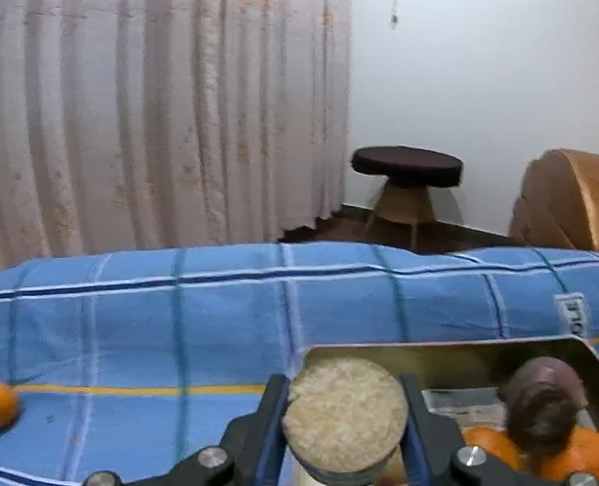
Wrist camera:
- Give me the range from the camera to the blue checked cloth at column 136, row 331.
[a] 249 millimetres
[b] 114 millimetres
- a
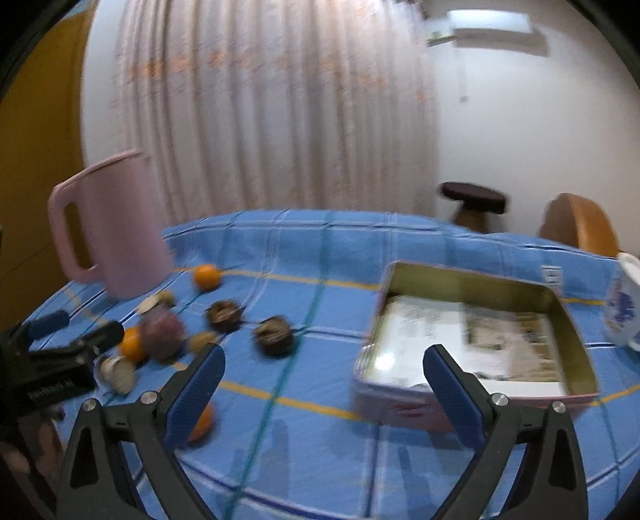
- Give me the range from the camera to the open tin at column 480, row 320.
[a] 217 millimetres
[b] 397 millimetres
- a
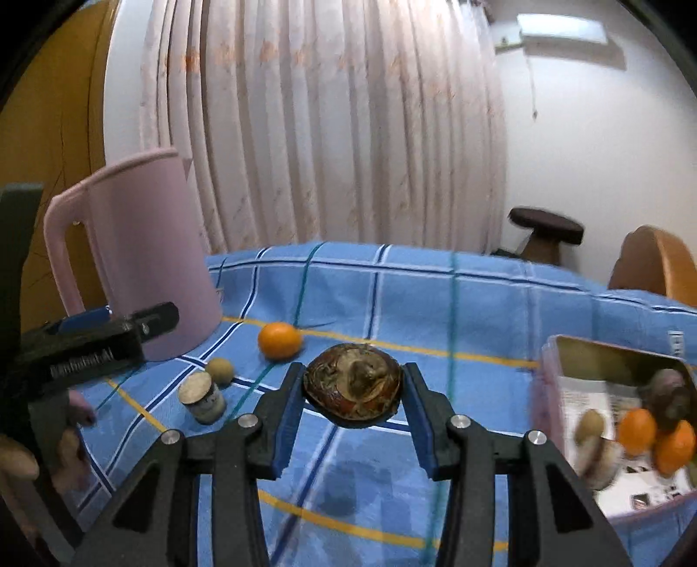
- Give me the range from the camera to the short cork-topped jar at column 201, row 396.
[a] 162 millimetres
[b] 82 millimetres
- a
